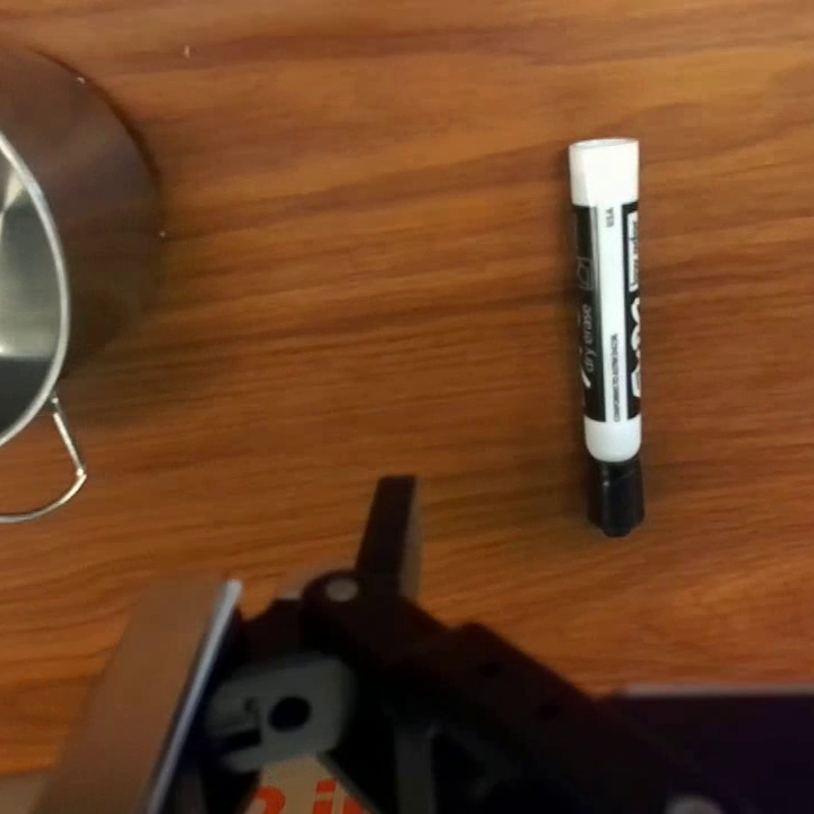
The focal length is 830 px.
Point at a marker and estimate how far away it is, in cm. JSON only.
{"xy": [609, 334], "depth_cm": 24.6}
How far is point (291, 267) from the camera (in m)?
0.24
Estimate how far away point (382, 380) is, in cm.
25.8
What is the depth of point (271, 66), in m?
0.23
